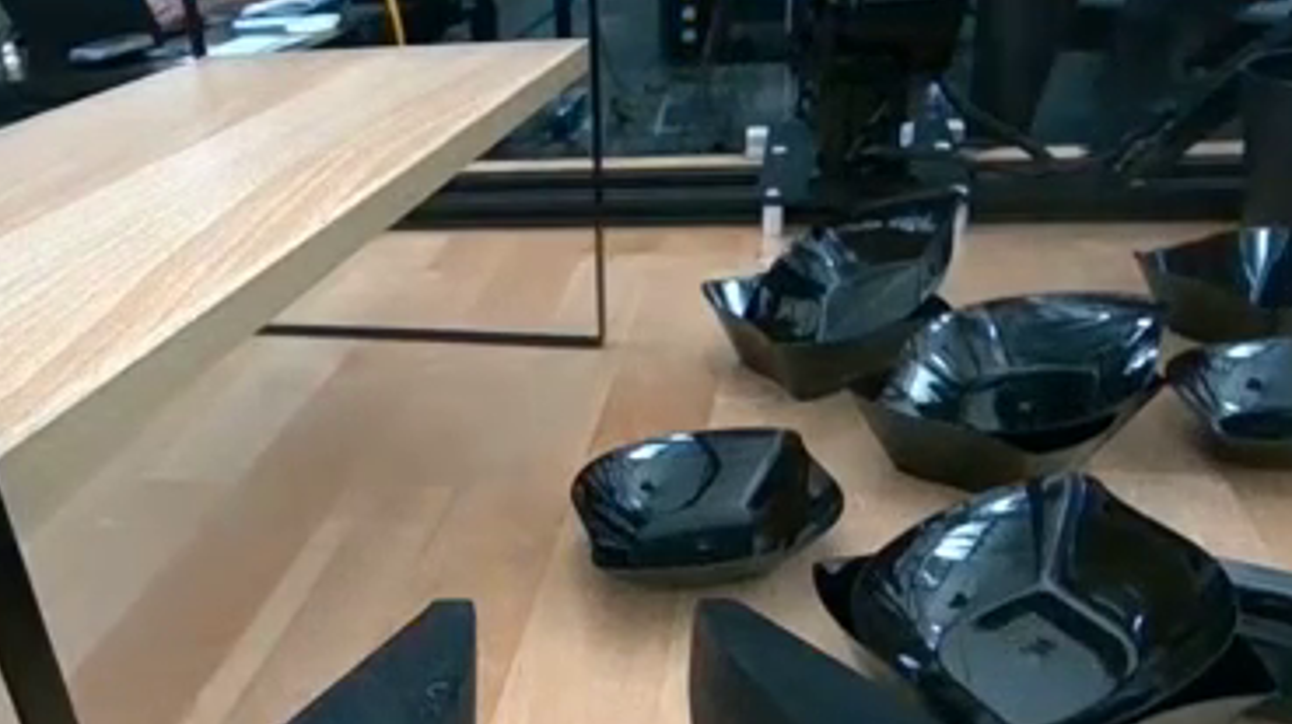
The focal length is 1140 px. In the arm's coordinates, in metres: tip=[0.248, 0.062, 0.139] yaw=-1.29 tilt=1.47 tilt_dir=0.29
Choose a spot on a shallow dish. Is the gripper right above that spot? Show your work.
Shallow dish: pixel (709, 498)
Spot straight below the gripper: below the image
Gap right in the image ≈ 0.054 m
Gap up in the image ≈ 0.247 m
Image right, in the arm's axes = (cos(yaw), sin(yaw)) = (cos(-1.29), sin(-1.29)) = (0.277, -0.961)
Image up, in the arm's axes = (-sin(yaw), cos(yaw)) = (0.961, 0.277)
Move = gap right · image right + gap up · image up = 0.054 · (0.277, -0.961) + 0.247 · (0.961, 0.277) = (0.252, 0.017) m
Target = tip + move = (0.248, 0.062) + (0.252, 0.017) = (0.500, 0.079) m
Length of the move = √(0.252² + 0.017²) = 0.253 m
Lined up (within 0.02 m)? 0.253 ≥ 0.02, so no
